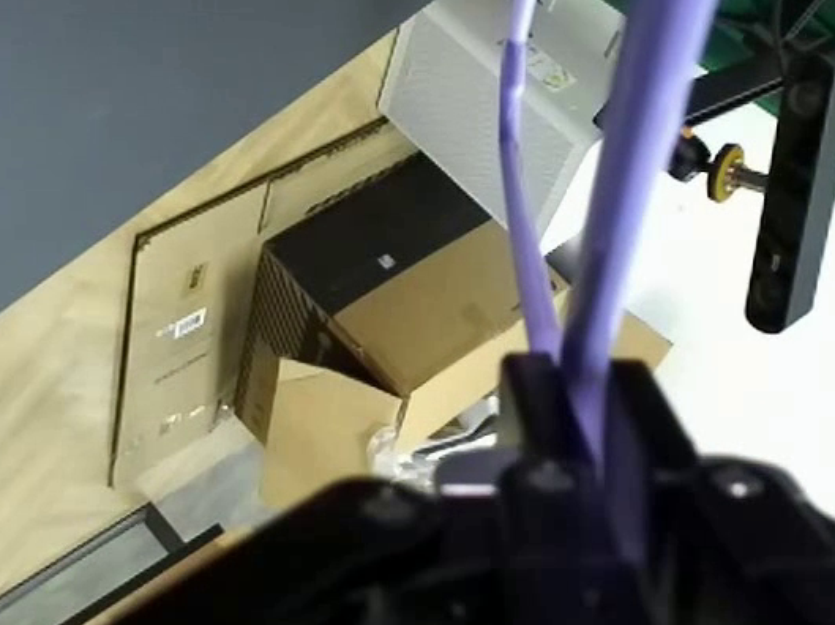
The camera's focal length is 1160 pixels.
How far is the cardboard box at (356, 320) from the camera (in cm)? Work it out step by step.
True size ~ 55.8 cm
Opposite edges: (299, 224), (427, 438)
Size in the image = sqrt((427 - 299)**2 + (438 - 224)**2) = 249 px
Depth = focal length * true size / size in the image = 1160 * 55.8 / 249 = 260.0 cm
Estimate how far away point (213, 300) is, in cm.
255.6
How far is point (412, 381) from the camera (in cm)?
243.0
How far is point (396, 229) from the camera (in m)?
2.637
